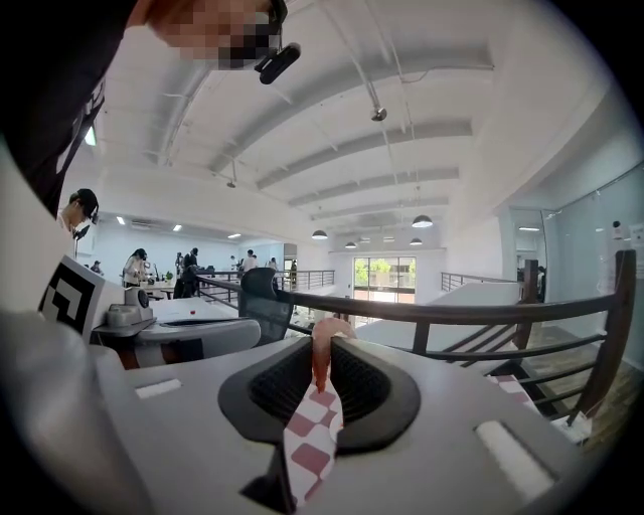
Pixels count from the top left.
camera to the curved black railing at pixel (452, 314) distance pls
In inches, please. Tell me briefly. The camera sees the curved black railing at pixel (452, 314) at a depth of 18.9 in.
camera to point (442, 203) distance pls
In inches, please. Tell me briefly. The camera sees point (442, 203) at a depth of 146.3 in.
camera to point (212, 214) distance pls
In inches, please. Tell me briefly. The camera sees point (212, 214) at a depth of 128.7 in.
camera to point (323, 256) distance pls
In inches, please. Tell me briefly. The camera sees point (323, 256) at a depth of 240.0 in.
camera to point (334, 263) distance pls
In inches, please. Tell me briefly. The camera sees point (334, 263) at a depth of 242.9 in.
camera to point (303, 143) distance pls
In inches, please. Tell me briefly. The camera sees point (303, 143) at a depth of 102.8 in.
